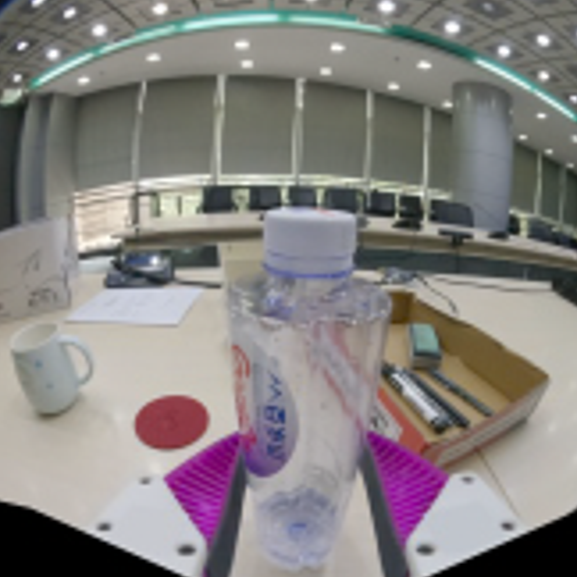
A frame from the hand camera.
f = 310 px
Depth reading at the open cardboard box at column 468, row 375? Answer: I'd estimate 0.40 metres.
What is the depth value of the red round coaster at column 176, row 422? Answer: Depth: 0.31 metres.
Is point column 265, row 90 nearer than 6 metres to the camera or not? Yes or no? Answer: Yes.
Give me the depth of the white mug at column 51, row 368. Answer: I'd say 0.28 metres.
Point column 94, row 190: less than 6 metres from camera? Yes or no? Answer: Yes.
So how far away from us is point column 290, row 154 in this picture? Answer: The depth is 5.11 metres.
